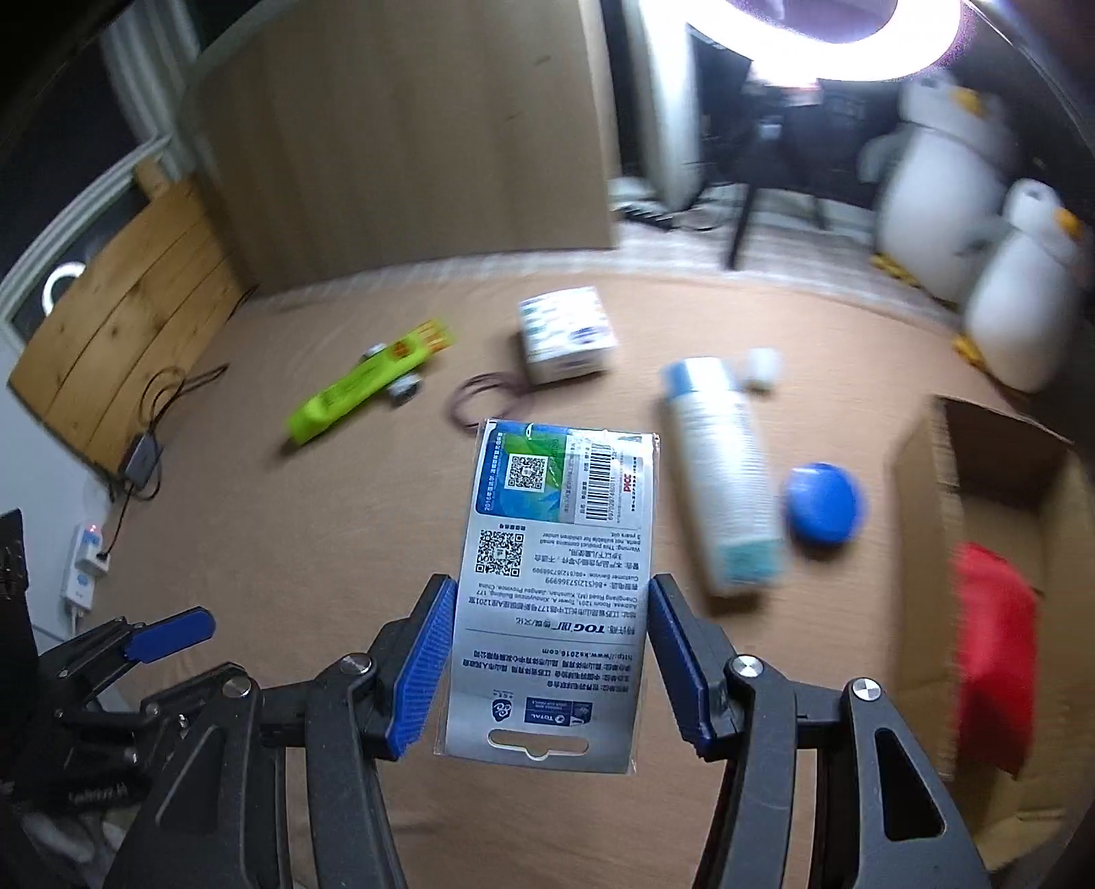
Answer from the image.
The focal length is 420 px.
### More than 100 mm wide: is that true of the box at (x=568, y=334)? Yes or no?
No

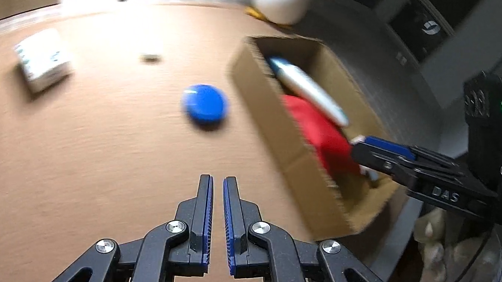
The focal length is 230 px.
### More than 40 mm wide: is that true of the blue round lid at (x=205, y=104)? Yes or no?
Yes

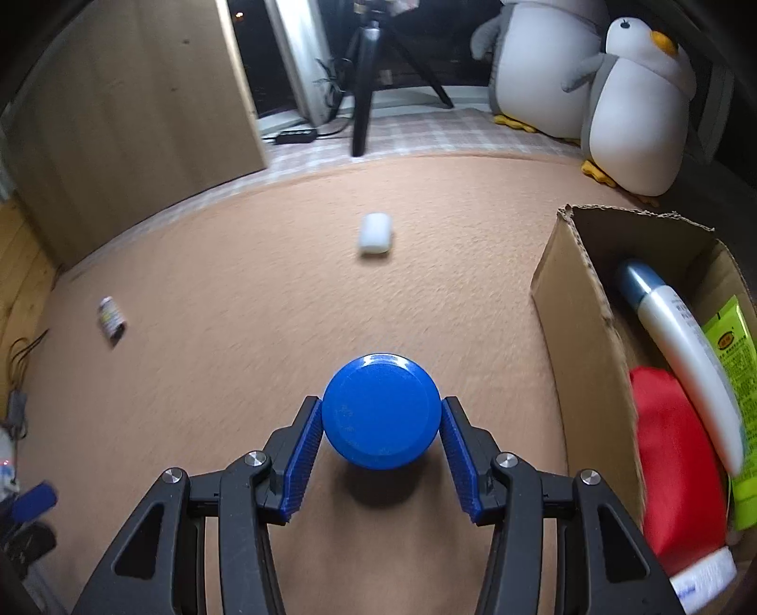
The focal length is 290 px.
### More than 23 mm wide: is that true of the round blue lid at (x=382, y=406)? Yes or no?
Yes

